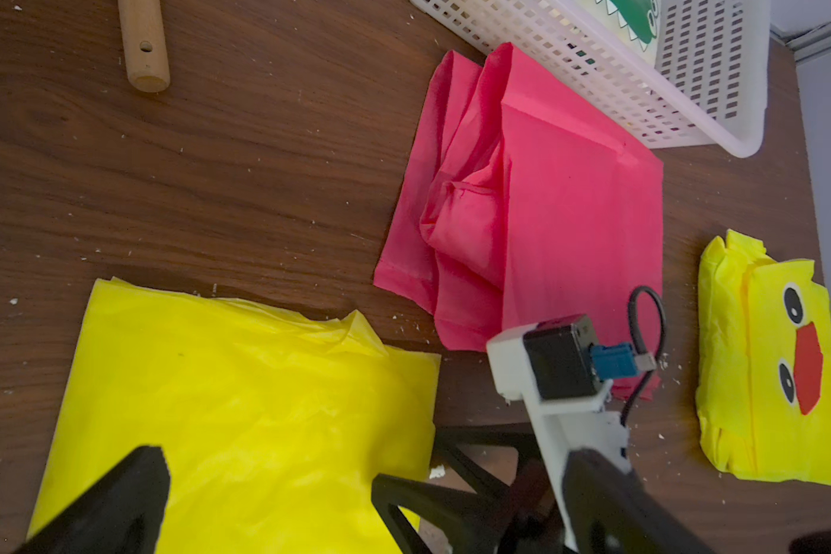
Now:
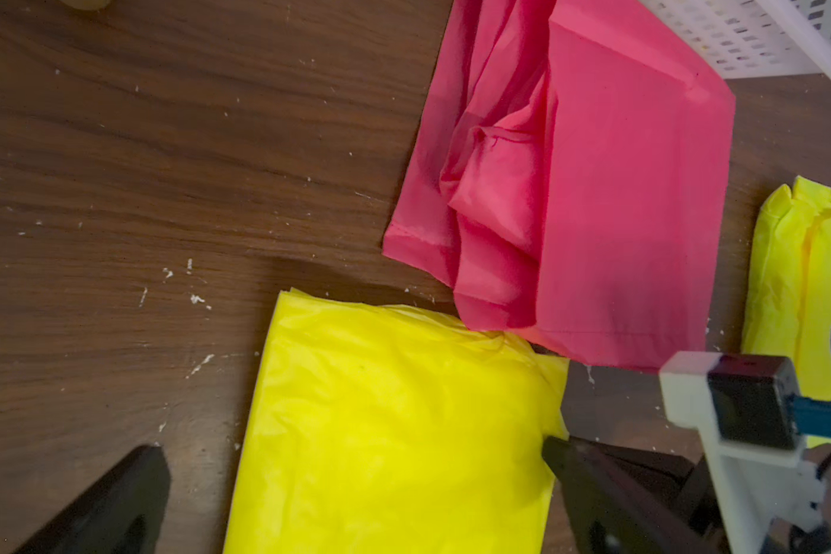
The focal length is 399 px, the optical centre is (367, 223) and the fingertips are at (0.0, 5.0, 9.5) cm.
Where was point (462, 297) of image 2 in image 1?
[441, 322]
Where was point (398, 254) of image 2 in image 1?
[386, 285]
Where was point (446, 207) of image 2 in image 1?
[425, 246]
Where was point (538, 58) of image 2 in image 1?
[495, 131]
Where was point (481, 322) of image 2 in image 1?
[456, 342]
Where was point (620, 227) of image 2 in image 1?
[571, 263]
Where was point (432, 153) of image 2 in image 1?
[413, 203]
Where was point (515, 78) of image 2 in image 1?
[478, 146]
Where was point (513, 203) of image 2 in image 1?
[479, 242]
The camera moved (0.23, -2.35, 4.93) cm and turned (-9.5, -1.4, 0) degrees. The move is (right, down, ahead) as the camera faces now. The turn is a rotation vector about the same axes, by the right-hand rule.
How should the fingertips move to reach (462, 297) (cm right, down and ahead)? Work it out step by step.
In image 1: (441, 322)
Lens distortion: small
With the camera's turn undone = (441, 322) rotated by (9.5, 1.4, 0) degrees = (449, 254)
Parallax in y = 254 − 297 = -43 px
Pixels from centre = 254 − 223 = 31 px
Depth = (focal length × move down − pixels from centre × move ahead) / parallax = (399 × (-2.35) − 31 × 4.93) / (-43) = (-937.65 − 152.83) / (-43) = -1090.48 / (-43) = 25.4 cm
Right of the camera ≈ 6.0 cm
Down from the camera ≈ 4.3 cm
From the fingertips = (right, down, depth) − fingertips = (6.0, 4.3, 25.4) − (0.0, 5.0, 9.5) = (6.0, -0.7, 15.9) cm
Between the fingers? no
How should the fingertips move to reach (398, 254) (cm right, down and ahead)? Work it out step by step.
In image 1: (386, 285)
Lens distortion: small
With the camera's turn undone = (386, 285) rotated by (9.5, 1.4, 0) degrees = (396, 218)
Parallax in y = 218 − 254 = -36 px
Pixels from centre = 218 − 223 = -5 px
Depth = (focal length × move down − pixels from centre × move ahead) / parallax = (399 × (-2.35) − (-5) × 4.93) / (-36) = (-937.65 − (-24.65)) / (-36) = -913 / (-36) = 25.4 cm
Right of the camera ≈ 1.9 cm
Down from the camera ≈ 1.8 cm
From the fingertips = (right, down, depth) − fingertips = (1.9, 1.8, 25.4) − (0.0, 5.0, 9.5) = (1.9, -3.2, 15.9) cm
Between the fingers? no
